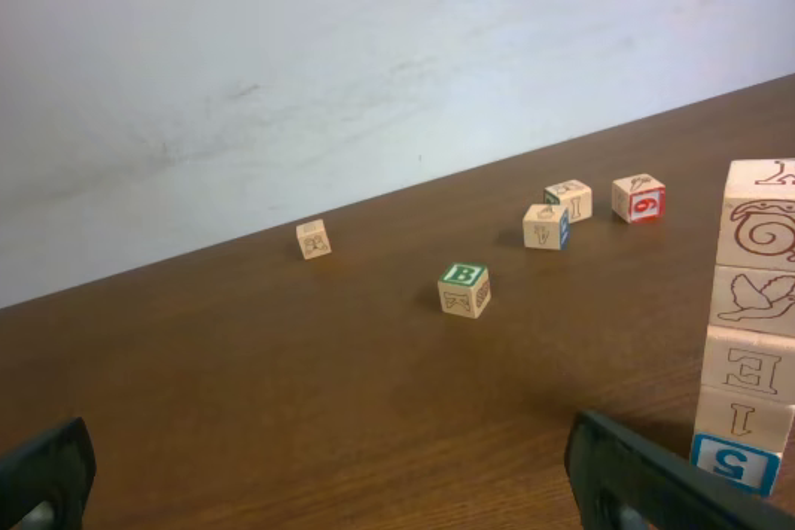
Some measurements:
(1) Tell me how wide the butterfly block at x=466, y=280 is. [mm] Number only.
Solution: 41
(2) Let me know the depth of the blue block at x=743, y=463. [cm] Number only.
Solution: 21.8
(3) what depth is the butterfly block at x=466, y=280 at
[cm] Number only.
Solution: 37.3
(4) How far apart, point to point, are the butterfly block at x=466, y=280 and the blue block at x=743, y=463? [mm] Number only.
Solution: 194
